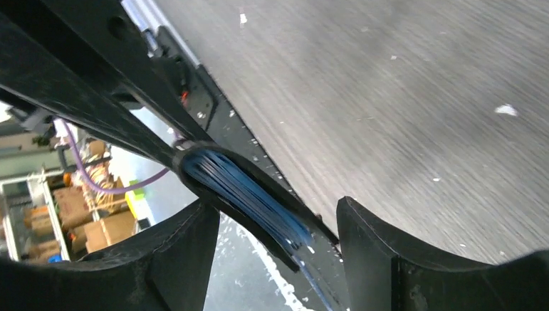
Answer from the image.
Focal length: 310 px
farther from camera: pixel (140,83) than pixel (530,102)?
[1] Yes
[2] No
[2] No
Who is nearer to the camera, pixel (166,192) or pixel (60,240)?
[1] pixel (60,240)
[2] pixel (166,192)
[2] pixel (166,192)
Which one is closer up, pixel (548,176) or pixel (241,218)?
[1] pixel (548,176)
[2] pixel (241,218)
[2] pixel (241,218)
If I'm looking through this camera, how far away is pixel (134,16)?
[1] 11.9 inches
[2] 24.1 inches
[2] 24.1 inches
